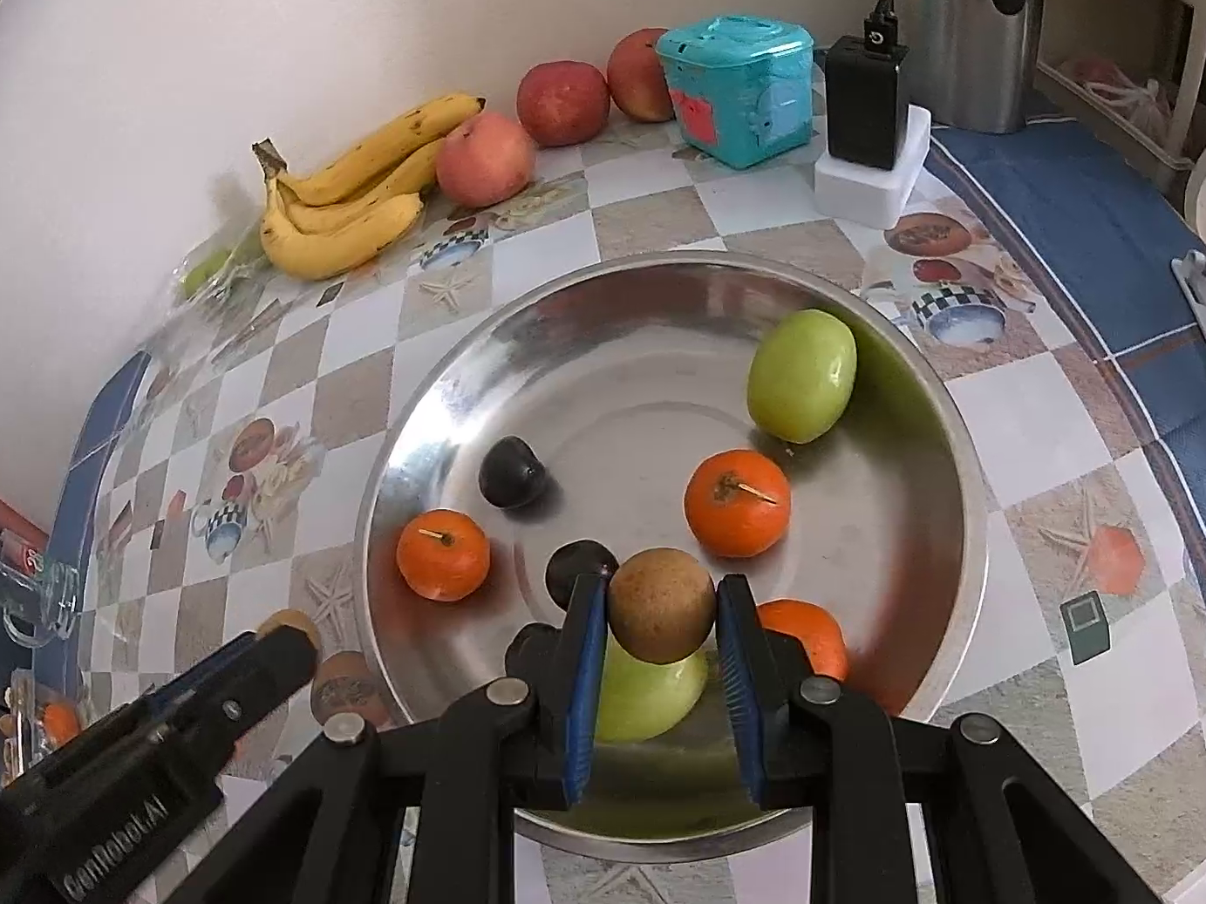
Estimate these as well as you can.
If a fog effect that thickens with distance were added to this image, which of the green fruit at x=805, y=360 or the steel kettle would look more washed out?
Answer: The steel kettle
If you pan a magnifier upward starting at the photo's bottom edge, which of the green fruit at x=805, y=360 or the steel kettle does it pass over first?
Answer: The green fruit
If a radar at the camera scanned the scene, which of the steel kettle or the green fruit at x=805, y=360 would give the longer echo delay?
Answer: The steel kettle
